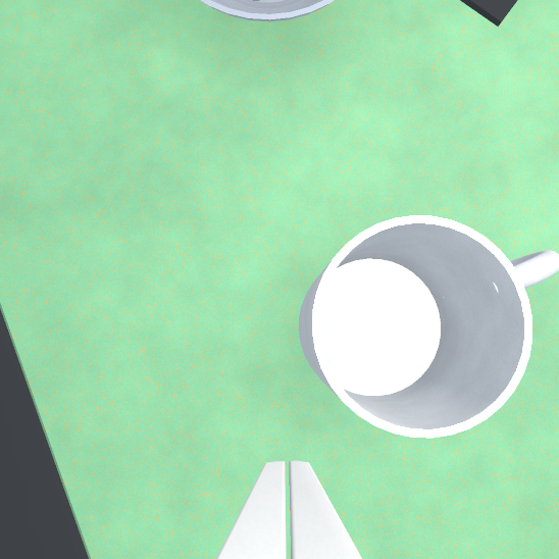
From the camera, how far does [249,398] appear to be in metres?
0.279

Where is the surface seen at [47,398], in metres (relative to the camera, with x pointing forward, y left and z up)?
(0.278, 0.126, -0.064)

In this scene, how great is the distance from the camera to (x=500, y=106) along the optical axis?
0.298m

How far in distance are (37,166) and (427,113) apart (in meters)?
0.226

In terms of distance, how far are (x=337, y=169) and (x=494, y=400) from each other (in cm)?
15.8

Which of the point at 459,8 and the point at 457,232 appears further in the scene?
the point at 459,8

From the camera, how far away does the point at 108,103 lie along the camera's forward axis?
29.5 centimetres

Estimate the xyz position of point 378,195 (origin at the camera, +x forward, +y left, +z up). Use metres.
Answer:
(0.292, -0.057, 0.048)

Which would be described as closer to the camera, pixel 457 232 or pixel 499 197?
pixel 457 232

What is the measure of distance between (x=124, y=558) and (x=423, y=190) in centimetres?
25.8

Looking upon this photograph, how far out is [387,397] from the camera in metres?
0.268

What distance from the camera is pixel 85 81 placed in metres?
0.296

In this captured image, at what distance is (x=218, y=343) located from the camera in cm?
28.2

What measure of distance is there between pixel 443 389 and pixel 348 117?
16.0 centimetres

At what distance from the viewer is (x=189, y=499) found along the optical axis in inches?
10.78

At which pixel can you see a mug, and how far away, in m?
[422,324], 0.281 m

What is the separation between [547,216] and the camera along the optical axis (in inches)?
11.48

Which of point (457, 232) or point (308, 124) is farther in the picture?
point (308, 124)
